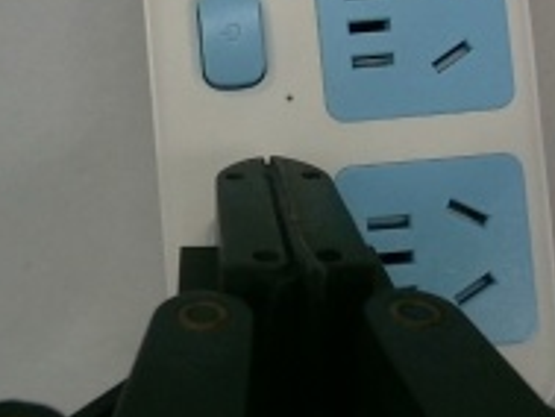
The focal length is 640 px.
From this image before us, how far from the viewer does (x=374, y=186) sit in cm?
11.8

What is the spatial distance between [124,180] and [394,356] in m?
0.091

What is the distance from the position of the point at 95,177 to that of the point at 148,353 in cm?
8.5

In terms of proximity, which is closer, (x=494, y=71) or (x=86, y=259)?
(x=494, y=71)

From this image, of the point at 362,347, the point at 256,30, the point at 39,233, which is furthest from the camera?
the point at 39,233

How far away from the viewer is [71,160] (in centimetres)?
14.2

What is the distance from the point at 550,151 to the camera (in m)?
0.149

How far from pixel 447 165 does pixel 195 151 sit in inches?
1.82

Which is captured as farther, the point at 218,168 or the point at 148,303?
the point at 148,303

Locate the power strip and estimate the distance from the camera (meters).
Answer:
(356, 36), 0.117 meters

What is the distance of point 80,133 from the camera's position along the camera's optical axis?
14.2 cm

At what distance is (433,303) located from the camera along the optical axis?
0.253ft

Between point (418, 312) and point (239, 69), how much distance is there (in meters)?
0.059

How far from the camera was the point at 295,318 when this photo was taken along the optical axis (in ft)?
0.256

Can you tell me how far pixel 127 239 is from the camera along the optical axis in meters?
0.143

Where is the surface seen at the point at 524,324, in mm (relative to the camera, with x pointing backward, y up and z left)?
(-121, -21, -44)

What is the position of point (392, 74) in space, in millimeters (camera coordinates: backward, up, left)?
(-118, 25, -21)

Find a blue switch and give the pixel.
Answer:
(230, 36)

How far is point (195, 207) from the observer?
0.117 m
